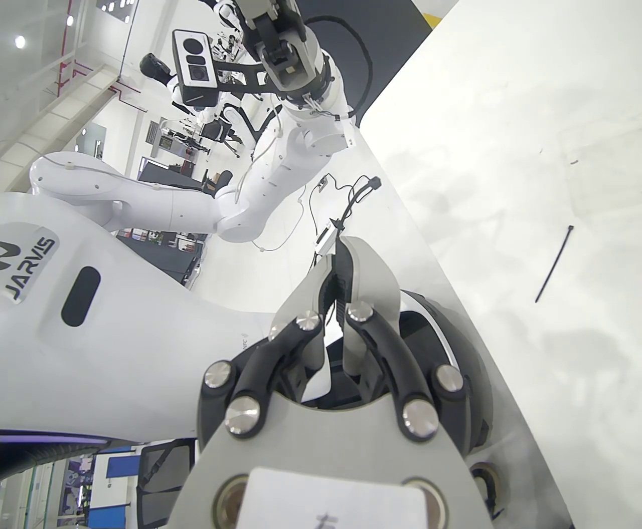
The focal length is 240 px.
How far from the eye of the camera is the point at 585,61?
292mm

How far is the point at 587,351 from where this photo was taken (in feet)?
0.757

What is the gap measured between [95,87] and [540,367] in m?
7.378

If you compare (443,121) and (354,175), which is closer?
(443,121)

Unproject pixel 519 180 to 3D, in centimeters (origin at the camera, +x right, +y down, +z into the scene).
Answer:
(25.7, -9.9, 32.3)

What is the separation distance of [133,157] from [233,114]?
4.429 m

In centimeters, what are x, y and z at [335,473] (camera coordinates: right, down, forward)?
(0.1, 4.7, 5.0)

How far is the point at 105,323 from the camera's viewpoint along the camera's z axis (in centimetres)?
24.2

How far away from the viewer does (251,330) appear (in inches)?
16.65

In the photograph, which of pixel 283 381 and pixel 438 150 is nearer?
pixel 283 381

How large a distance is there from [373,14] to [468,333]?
1576mm

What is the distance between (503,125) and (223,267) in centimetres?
338.8

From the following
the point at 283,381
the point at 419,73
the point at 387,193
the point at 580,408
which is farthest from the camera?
the point at 387,193

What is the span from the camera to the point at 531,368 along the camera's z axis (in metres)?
0.261

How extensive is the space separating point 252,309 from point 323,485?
238.2cm

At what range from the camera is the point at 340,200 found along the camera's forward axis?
1739 mm

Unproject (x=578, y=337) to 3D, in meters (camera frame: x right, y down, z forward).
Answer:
(0.256, 0.087, 0.239)

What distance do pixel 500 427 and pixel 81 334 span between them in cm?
108.3

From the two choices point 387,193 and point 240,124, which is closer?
point 387,193

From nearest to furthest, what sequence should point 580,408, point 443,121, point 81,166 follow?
point 580,408 → point 81,166 → point 443,121

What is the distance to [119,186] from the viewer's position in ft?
1.282

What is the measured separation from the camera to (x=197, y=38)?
0.224 meters

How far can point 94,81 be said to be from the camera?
439.5 centimetres
